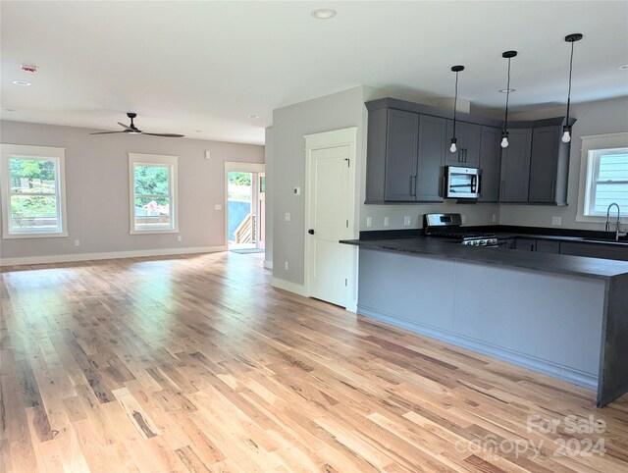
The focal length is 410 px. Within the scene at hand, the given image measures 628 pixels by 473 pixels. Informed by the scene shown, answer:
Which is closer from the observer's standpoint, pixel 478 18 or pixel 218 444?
pixel 218 444

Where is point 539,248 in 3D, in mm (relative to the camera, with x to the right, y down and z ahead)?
(2998, 163, 5508)

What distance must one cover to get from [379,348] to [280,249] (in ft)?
9.22

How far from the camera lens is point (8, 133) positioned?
758 centimetres

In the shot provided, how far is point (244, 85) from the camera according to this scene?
484 cm

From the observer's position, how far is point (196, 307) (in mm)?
5055

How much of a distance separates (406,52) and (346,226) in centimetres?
202

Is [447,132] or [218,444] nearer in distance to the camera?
[218,444]

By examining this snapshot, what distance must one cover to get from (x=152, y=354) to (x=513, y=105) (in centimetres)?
545

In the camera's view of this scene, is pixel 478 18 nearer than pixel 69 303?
Yes

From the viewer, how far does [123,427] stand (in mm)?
2410

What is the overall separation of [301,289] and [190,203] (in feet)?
16.2

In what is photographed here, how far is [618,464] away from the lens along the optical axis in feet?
6.98

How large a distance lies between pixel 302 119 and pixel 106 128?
4.75 m

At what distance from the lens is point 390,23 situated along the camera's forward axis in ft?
10.0

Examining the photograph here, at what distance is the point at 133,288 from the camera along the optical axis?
607cm

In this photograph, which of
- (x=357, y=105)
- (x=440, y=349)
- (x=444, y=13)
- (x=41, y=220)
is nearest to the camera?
(x=444, y=13)

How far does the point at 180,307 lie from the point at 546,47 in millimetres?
4627

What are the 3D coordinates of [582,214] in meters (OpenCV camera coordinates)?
(3.61, -0.30, 5.56)

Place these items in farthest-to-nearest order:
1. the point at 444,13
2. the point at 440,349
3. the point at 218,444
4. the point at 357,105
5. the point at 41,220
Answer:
the point at 41,220 > the point at 357,105 > the point at 440,349 > the point at 444,13 > the point at 218,444

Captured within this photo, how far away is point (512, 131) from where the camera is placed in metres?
5.67

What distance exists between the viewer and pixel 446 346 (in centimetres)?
379

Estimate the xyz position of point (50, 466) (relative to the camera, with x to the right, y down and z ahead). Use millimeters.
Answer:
(-1307, 1142, 2053)
